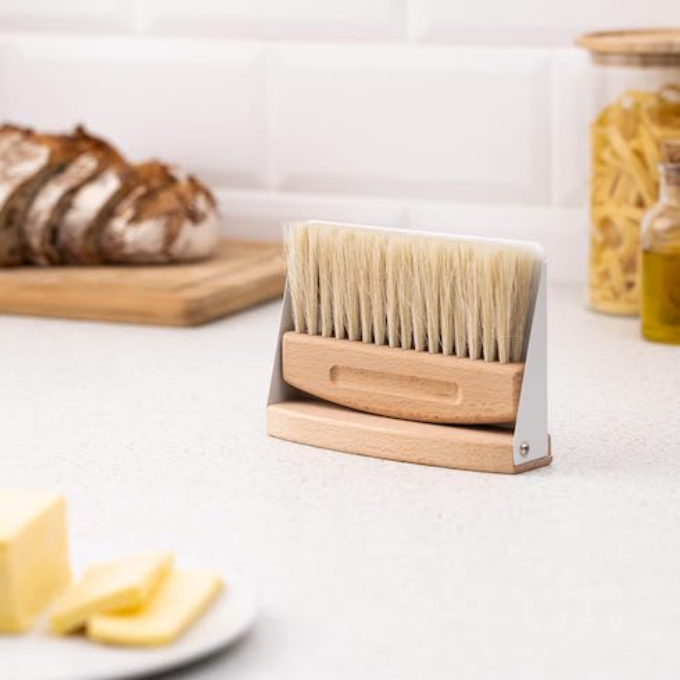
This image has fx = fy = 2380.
In this image, is the natural bristle brush seen at (410,344) narrower than 30 centimetres? yep
From where this photo was taken, how far away is the wooden dustpan base? 132 centimetres
how long is the thing, the wooden dustpan base 16 centimetres
